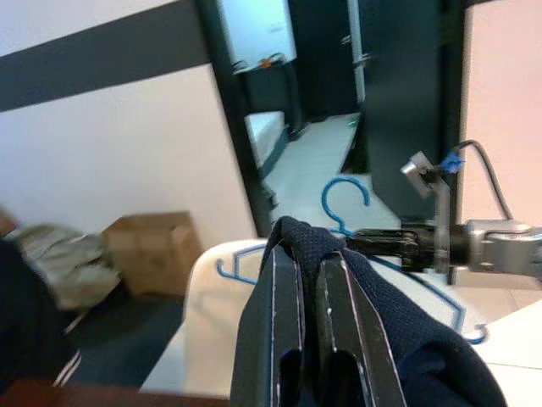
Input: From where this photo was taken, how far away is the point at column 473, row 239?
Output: 34.8 cm.
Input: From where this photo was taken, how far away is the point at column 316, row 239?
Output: 9.5 cm.
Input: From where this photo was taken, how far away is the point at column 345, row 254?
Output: 9.9 cm.
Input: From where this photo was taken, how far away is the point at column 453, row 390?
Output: 9.7 cm.
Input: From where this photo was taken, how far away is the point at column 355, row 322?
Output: 7.1 cm.
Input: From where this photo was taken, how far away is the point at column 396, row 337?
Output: 9.1 cm.
